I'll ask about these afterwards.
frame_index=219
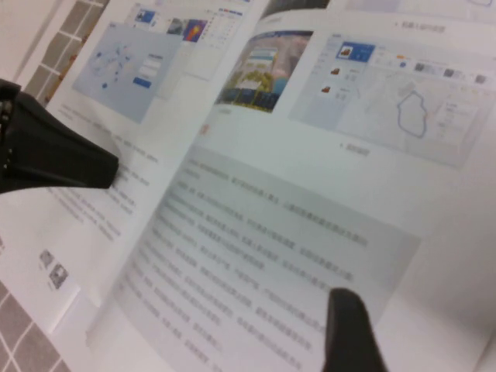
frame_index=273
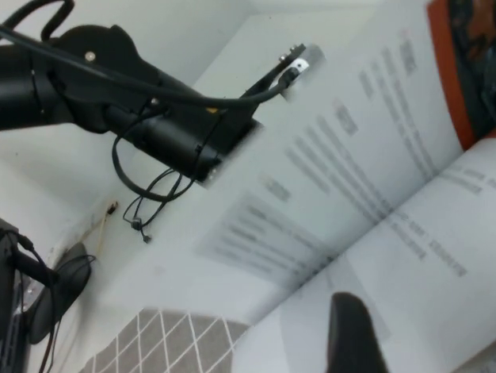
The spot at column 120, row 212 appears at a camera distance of 89.7 cm.
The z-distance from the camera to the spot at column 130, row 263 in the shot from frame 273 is 70.5 cm.
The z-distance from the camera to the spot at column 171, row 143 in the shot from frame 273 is 32.7 cm.
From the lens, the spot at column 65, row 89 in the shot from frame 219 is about 40.5 cm away.
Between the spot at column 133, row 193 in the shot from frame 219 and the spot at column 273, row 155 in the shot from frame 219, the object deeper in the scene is the spot at column 133, row 193 in the shot from frame 219.
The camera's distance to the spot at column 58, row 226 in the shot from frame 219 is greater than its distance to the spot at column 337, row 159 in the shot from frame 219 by 13.9 cm.
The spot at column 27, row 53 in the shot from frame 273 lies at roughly 32.3 cm from the camera.
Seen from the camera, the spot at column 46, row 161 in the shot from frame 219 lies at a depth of 29.1 cm.
